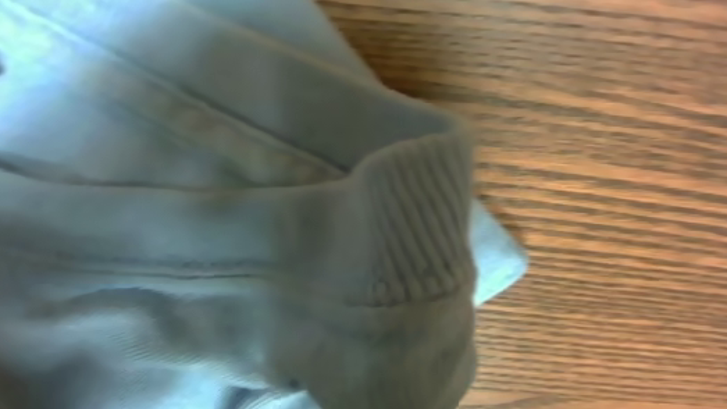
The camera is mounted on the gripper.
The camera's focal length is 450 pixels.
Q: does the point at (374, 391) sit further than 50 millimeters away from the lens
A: yes
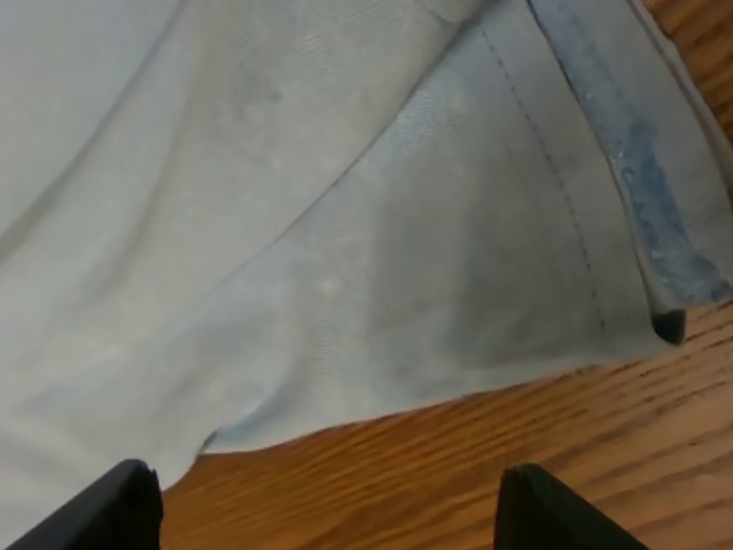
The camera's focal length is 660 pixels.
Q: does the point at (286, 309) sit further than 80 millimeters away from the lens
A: yes
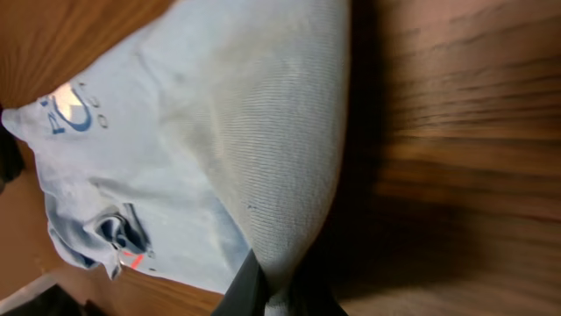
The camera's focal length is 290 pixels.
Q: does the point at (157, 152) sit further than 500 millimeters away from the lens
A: no
